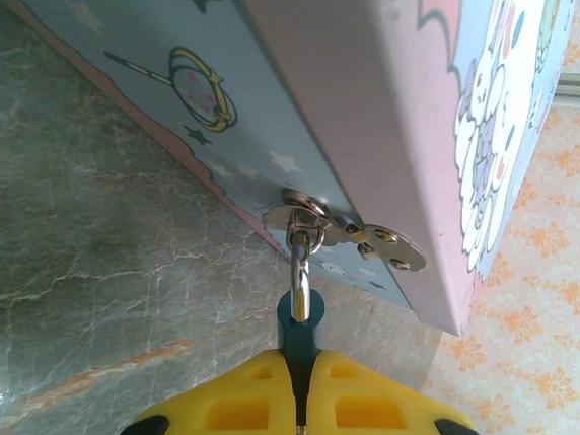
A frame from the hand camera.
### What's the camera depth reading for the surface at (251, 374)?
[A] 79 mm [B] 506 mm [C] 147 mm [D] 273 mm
A

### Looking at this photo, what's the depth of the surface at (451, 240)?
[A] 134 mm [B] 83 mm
B

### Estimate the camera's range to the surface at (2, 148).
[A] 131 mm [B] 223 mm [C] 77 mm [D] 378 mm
C

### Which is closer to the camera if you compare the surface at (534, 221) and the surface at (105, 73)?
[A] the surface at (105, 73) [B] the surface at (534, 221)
A

